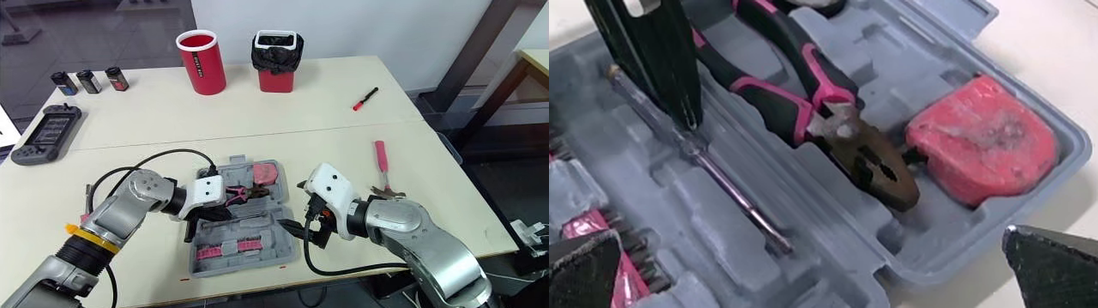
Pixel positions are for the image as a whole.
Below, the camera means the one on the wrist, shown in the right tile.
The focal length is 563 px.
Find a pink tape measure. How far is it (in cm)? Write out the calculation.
Location: (981, 137)
Edge pixels: (939, 100), (1028, 189)
Size in pixels = sqrt((1028 - 939)^2 + (189 - 100)^2) = 126 px
Actual size ≈ 5.7 cm
Depth = focal length * actual size / size in pixels = 563 * 5.7 / 126 = 25.5 cm
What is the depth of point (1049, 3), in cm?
32.7
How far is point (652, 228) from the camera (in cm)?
23.5
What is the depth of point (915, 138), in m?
0.25
